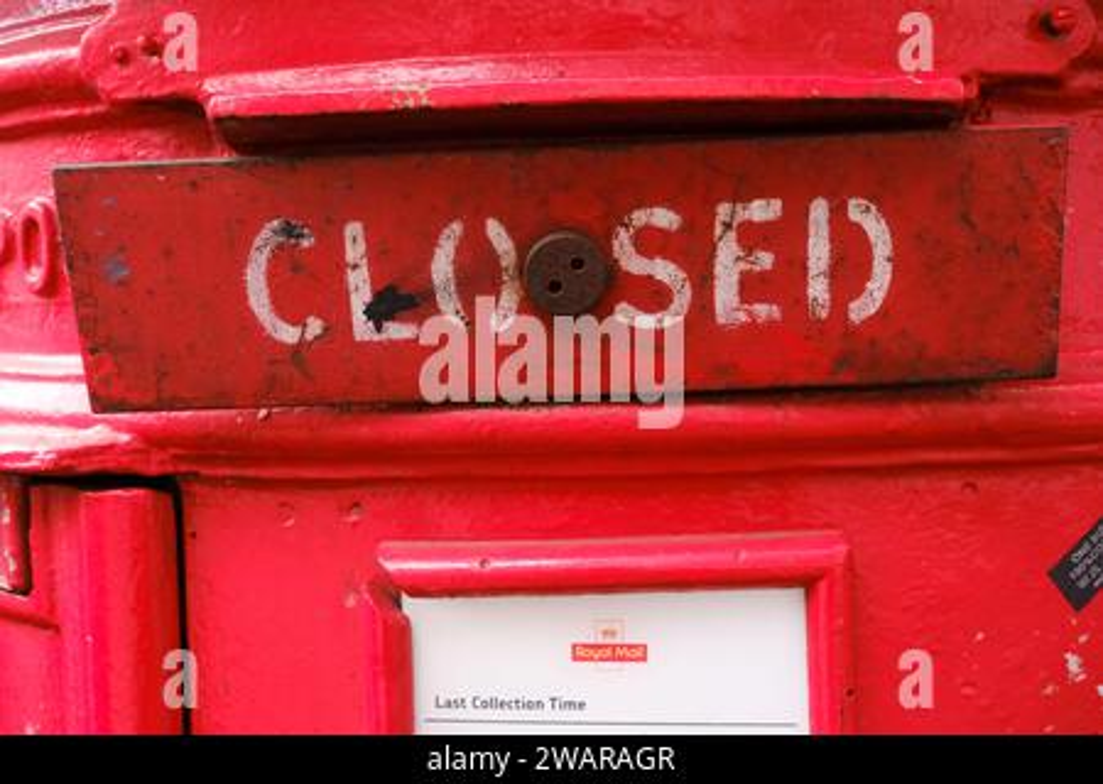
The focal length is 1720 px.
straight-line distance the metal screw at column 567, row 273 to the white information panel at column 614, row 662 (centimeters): 12.2
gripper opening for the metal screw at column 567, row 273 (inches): 0.9
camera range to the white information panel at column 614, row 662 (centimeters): 51.9
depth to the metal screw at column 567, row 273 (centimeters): 48.1
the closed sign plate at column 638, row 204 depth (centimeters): 48.2
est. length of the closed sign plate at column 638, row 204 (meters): 0.278
